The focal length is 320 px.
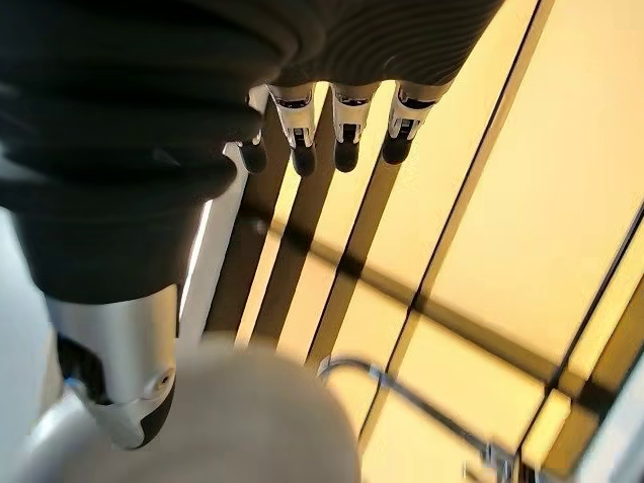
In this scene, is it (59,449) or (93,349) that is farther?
(59,449)

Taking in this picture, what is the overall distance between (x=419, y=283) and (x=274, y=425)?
62.6cm

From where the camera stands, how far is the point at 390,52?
8.0cm

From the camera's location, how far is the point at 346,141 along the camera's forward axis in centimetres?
18.7

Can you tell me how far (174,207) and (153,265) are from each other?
0.045 ft

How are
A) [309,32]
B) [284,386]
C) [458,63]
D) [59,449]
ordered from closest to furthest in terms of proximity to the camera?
[309,32] < [458,63] < [59,449] < [284,386]

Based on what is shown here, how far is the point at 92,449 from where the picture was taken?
14.7 centimetres

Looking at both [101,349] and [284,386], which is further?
[284,386]

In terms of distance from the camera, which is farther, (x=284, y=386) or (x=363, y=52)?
(x=284, y=386)

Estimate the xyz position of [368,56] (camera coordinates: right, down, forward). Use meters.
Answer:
(0.011, -0.045, 0.081)

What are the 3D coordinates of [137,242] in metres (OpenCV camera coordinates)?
(-0.035, 0.000, 0.059)

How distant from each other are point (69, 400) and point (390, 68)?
207mm

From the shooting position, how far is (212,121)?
58 millimetres

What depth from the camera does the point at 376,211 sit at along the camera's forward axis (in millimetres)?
809

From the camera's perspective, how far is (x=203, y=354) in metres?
0.191

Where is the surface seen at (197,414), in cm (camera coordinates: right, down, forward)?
(-7.2, 10.1, 17.9)

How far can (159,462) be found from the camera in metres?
0.162

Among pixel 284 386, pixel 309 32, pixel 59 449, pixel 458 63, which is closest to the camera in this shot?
pixel 309 32

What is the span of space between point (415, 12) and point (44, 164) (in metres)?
0.076

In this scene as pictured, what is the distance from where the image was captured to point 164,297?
70 mm

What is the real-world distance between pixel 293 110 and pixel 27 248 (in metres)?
0.146

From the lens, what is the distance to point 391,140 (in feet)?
0.551

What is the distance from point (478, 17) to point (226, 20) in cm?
5.9
